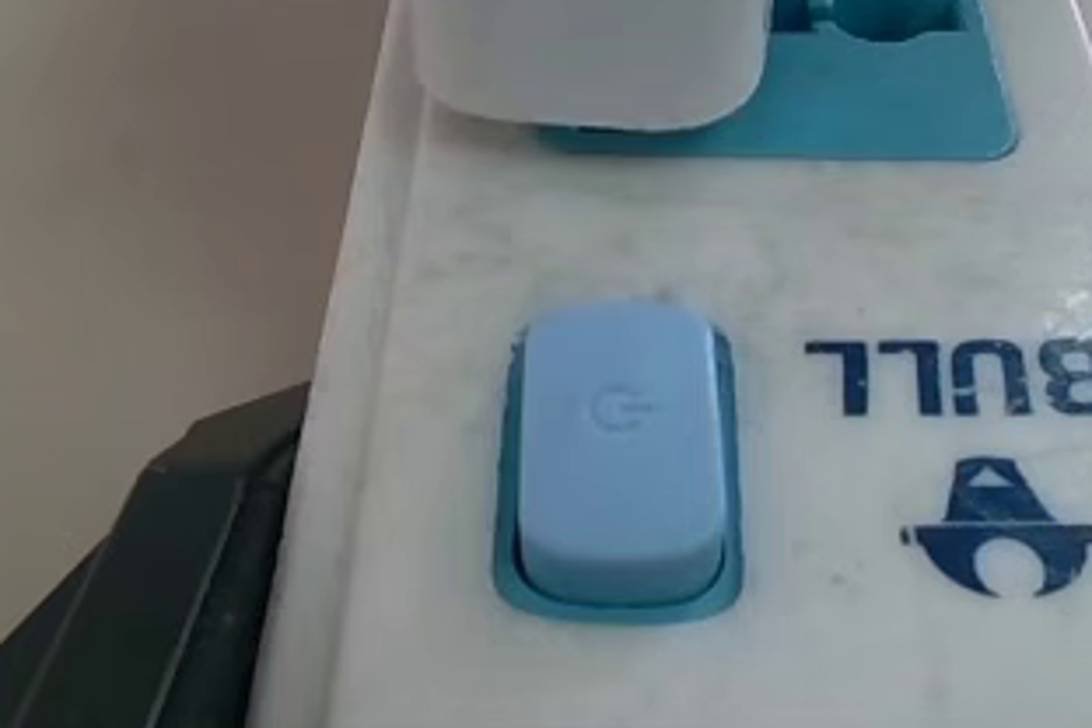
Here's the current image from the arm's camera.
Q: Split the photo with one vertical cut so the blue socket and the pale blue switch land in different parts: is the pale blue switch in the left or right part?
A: left
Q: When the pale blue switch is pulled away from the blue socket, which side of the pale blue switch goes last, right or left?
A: right
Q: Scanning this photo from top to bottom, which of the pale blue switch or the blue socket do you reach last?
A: the pale blue switch
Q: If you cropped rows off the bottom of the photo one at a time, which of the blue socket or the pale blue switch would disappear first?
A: the pale blue switch
